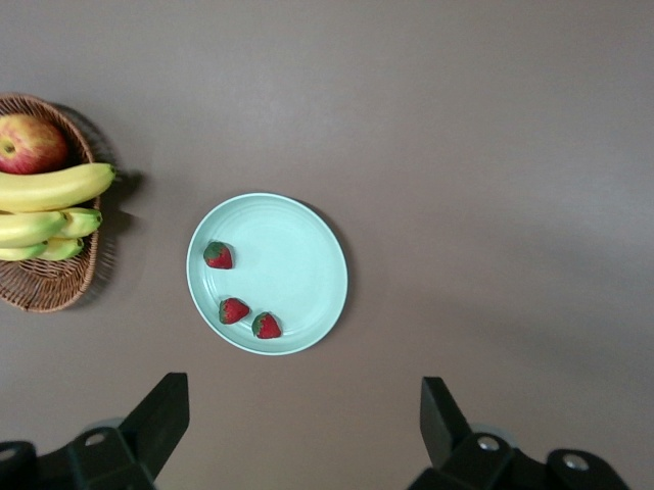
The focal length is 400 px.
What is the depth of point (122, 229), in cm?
51.7
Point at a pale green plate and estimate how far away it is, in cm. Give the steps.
Pixel: (302, 240)
Edge pixels: (186, 274), (347, 274)
Size in pixels = 347 − 186 = 161 px
Real size ≈ 19.9 cm
Distance from the camera = focal length × real size / size in pixels = 400 × 19.9 / 161 = 49.4 cm
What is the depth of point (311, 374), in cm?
51.2
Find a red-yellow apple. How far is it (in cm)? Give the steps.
Pixel: (28, 142)
Edge pixels: (34, 116), (34, 174)
Size in pixels = 174 − 116 = 58 px
Real size ≈ 6.5 cm
Distance from the camera = focal length × real size / size in pixels = 400 × 6.5 / 58 = 44.8 cm
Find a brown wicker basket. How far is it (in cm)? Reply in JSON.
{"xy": [45, 290], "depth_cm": 54.1}
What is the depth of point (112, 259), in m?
0.53
